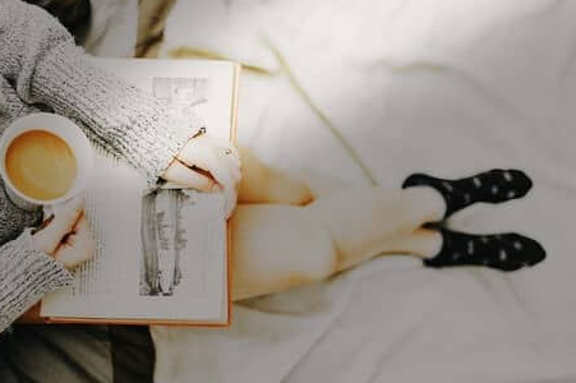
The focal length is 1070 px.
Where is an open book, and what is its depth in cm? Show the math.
Position in the image: (155, 224)
Endpoints: (129, 321), (196, 60)
Span in the image = √((196 − 129)² + (321 − 60)²) = 269 px
True span ≈ 33.5 cm
Depth = focal length × true span ÷ span in the image = 1070 × 33.5 ÷ 269 = 133.3 cm
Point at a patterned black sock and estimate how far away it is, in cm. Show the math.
Position in the image: (475, 188)
Endpoints: (402, 188), (531, 185)
Span in the image = √((531 − 402)² + (188 − 185)²) = 129 px
True span ≈ 18.6 cm
Depth = focal length × true span ÷ span in the image = 1070 × 18.6 ÷ 129 = 154.3 cm
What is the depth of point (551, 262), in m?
1.529
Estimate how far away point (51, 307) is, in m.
1.321
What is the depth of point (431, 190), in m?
1.546
